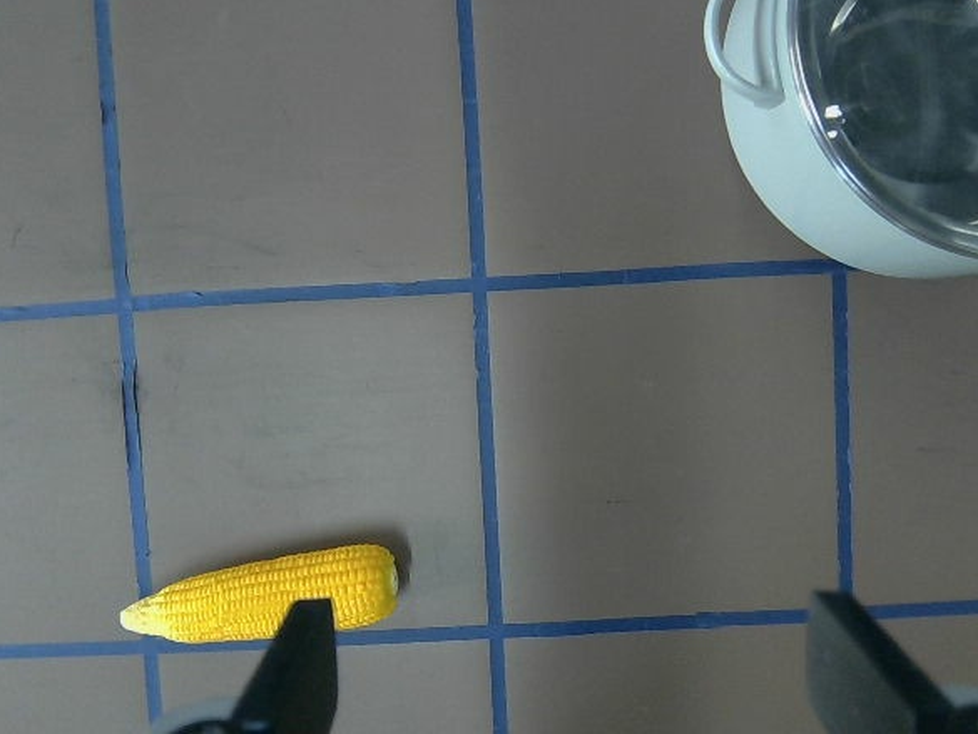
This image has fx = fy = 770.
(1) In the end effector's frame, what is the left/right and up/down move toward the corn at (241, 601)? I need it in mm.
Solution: left by 178 mm, then down by 144 mm
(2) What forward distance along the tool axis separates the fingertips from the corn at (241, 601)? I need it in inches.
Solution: 12.4 in
